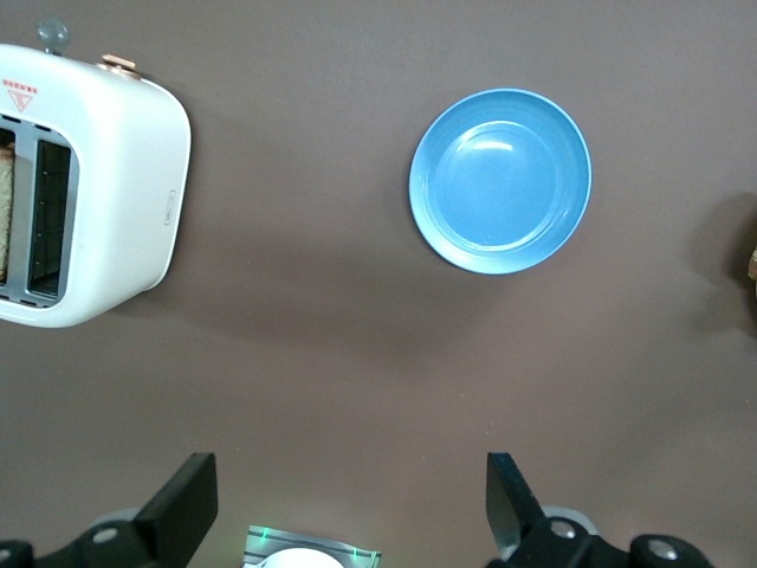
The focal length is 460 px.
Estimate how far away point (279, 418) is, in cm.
60.5
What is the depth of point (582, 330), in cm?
57.5
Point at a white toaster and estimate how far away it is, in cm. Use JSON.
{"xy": [96, 136], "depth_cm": 35.2}
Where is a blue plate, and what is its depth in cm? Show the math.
Pixel: (500, 172)
Edges: (433, 248), (566, 115)
Size in pixels = sqrt((566 - 433)^2 + (248 - 115)^2) = 188 px
Actual size: about 19.8 cm
Distance from the camera = focal length * actual size / size in pixels = 460 * 19.8 / 188 = 48.4 cm
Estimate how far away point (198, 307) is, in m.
0.560
